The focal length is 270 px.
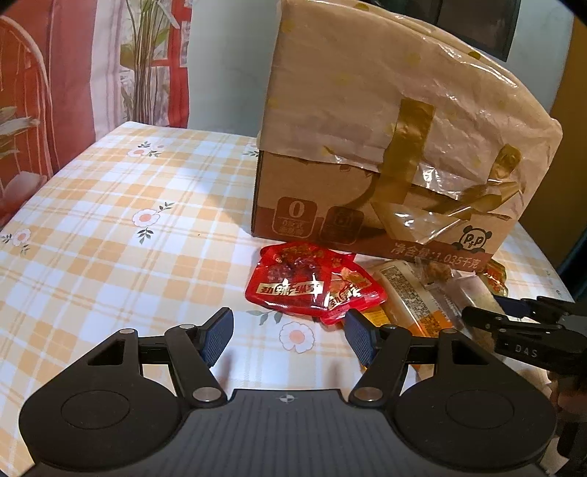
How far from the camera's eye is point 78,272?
193mm

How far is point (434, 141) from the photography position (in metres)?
0.18

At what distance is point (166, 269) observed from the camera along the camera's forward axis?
0.714 feet

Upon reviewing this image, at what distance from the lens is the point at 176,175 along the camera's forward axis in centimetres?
32.4

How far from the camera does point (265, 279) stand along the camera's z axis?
221 mm

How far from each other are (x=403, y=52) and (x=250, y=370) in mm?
241

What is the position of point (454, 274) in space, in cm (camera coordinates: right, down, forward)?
(19.3, 3.0, 27.4)

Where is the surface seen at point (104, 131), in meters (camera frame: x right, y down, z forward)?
(-0.375, -0.241, 0.432)

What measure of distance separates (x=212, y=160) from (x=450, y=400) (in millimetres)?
386

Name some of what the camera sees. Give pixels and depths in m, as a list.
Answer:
- red packets (312,286): 0.216 m
- table (110,228): 0.238 m

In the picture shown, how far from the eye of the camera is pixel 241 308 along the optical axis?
206 millimetres

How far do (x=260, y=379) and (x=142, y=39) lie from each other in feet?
2.18

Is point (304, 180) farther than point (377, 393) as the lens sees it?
Yes

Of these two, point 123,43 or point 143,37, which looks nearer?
point 123,43

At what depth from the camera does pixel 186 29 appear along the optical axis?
0.53 meters

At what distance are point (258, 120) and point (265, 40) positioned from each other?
43.0cm

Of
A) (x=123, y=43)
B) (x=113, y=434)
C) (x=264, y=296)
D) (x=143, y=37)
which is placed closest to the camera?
(x=113, y=434)

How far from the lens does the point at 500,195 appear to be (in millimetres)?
206
